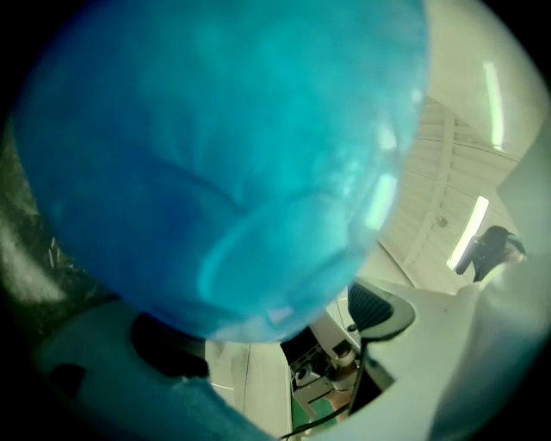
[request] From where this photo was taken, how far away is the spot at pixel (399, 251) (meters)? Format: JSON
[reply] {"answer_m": 2.50}
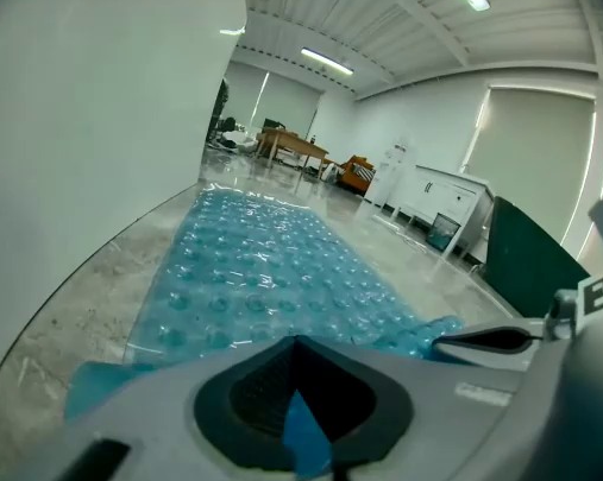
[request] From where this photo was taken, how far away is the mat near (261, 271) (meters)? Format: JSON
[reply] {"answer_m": 0.26}
